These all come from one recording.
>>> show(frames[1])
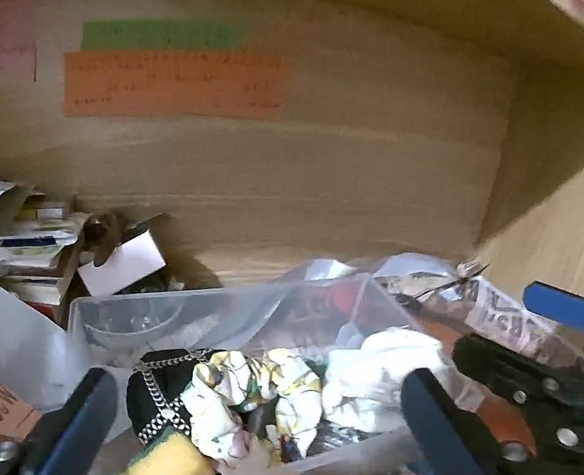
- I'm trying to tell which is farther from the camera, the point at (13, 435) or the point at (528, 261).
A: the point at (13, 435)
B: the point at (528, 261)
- B
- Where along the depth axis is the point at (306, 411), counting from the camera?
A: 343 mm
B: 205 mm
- B
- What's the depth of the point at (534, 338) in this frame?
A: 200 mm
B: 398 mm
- B
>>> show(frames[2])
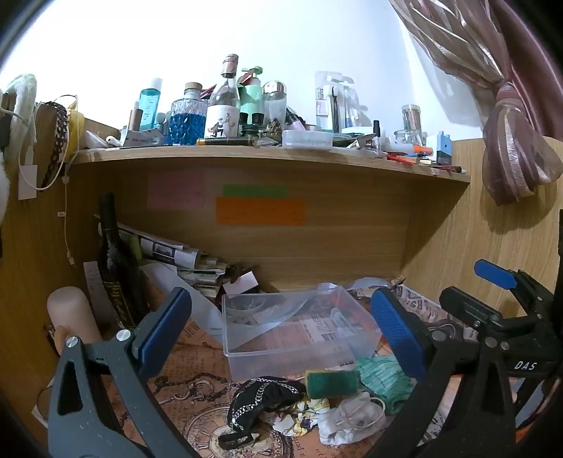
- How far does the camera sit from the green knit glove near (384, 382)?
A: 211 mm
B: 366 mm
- A
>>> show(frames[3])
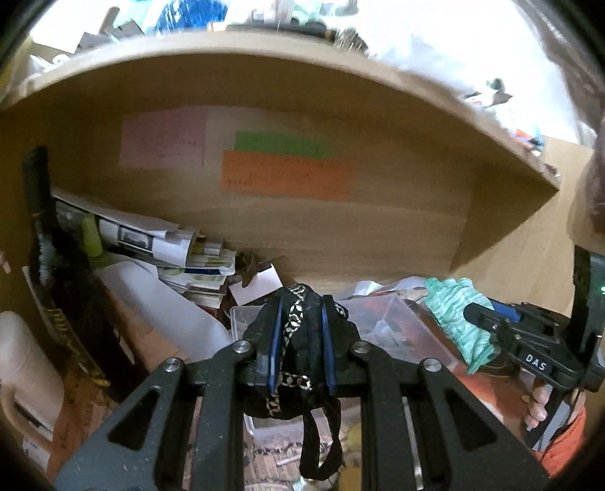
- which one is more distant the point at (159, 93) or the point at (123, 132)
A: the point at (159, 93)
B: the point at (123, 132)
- B
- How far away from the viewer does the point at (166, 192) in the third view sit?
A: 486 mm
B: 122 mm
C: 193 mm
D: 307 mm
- D
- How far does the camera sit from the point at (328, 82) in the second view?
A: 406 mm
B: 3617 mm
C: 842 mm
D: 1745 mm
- A
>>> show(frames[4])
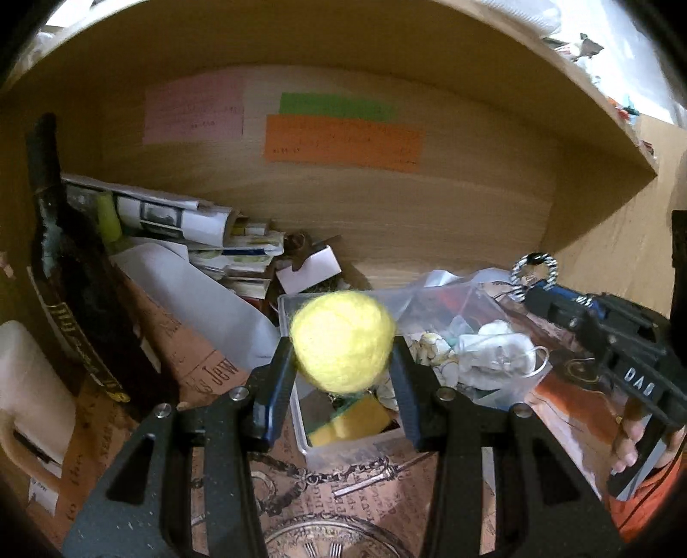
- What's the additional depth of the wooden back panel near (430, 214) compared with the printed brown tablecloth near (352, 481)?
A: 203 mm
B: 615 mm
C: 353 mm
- A
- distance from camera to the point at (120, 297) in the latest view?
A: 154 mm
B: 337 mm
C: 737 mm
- A
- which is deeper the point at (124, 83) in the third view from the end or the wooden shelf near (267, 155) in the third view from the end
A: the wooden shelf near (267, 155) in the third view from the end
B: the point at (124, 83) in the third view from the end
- B
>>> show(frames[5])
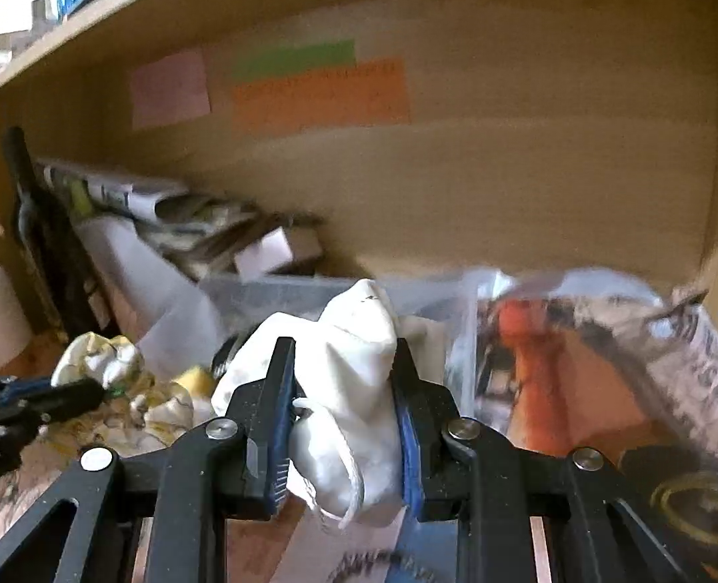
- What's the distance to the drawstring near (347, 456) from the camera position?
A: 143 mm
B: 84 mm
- B
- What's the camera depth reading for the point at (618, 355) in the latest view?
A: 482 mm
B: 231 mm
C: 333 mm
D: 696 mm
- C
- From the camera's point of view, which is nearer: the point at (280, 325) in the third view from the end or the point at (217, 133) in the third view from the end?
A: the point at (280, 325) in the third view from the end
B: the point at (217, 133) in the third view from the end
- A
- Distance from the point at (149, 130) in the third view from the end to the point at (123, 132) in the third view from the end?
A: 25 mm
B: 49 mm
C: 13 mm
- B
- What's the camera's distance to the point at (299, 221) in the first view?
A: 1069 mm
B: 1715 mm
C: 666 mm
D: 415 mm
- D
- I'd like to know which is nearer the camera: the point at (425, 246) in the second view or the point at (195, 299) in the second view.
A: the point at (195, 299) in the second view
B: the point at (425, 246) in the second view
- A
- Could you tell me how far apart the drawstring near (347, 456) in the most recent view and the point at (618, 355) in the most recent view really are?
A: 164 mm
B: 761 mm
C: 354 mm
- C
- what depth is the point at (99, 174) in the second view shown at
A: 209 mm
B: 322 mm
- B
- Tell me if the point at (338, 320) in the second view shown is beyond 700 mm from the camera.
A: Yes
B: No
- B
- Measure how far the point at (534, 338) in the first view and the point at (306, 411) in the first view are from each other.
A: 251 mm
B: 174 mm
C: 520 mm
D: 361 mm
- D
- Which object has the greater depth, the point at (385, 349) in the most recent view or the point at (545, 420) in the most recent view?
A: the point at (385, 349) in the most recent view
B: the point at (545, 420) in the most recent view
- B
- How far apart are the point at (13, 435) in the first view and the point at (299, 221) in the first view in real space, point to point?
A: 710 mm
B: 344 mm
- B
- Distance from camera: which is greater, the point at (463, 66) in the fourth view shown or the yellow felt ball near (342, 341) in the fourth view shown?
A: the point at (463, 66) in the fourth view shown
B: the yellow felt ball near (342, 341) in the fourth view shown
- A
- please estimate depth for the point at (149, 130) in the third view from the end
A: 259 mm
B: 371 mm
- A
